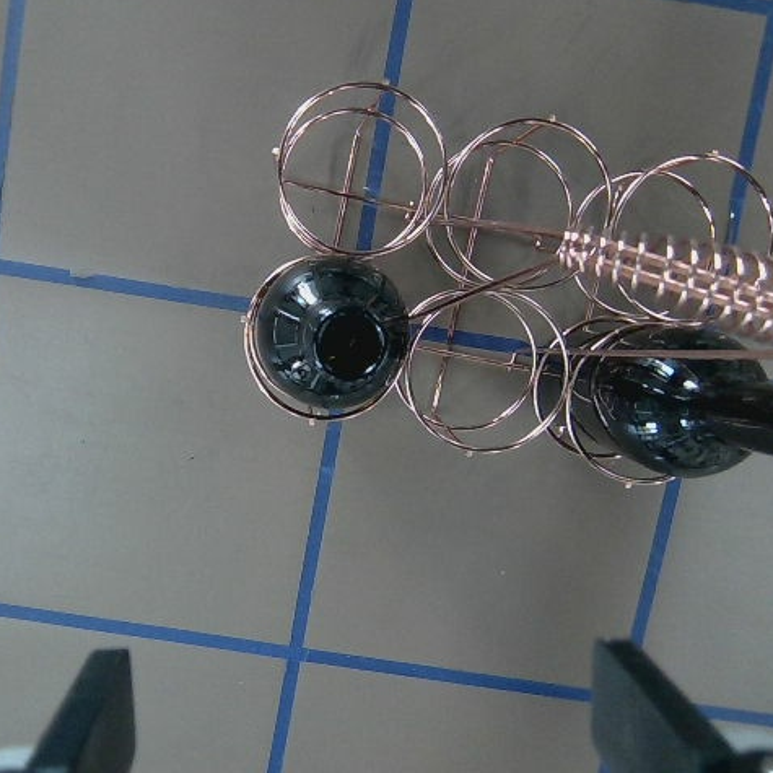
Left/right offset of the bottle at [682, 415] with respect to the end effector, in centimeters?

15.7 right

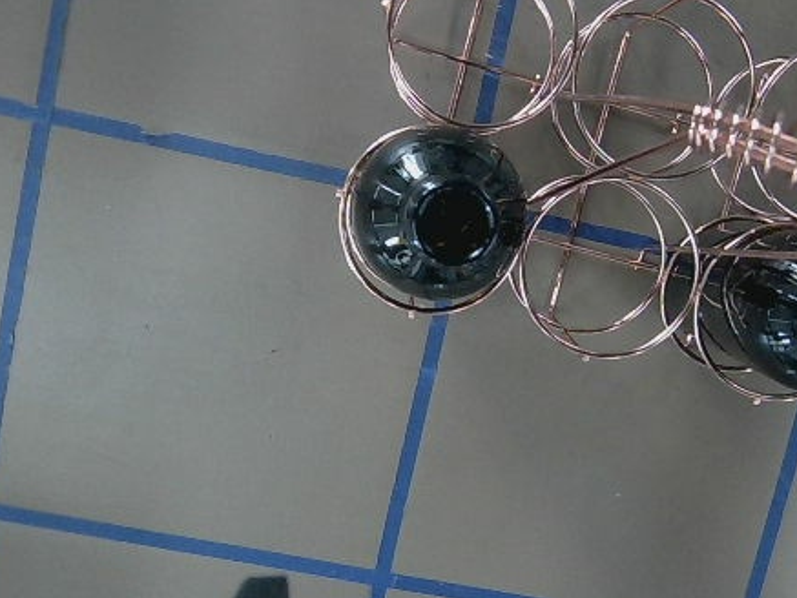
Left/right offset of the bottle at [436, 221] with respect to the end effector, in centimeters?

2.5 left

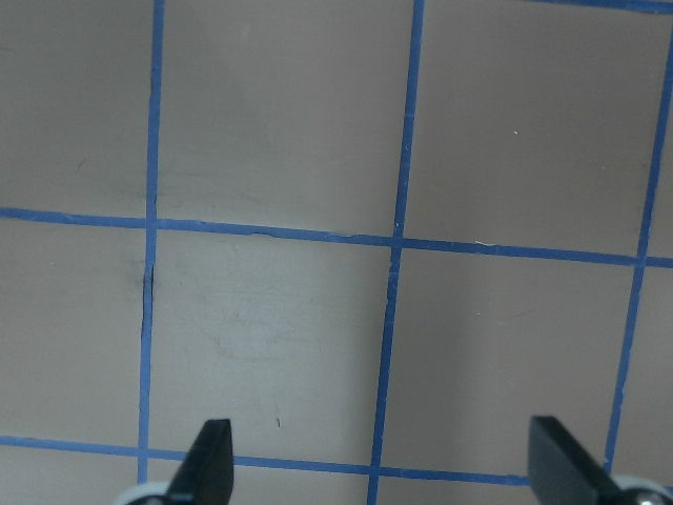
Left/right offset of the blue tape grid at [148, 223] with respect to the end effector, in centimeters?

19.9 left

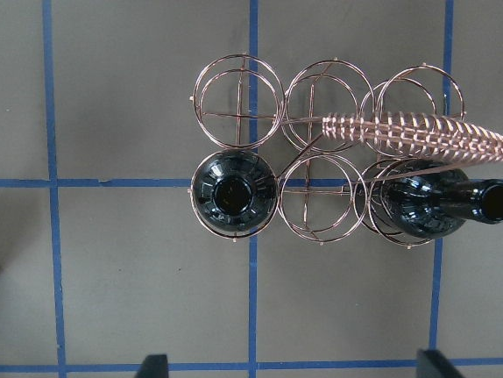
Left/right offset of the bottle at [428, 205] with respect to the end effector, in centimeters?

12.5 right

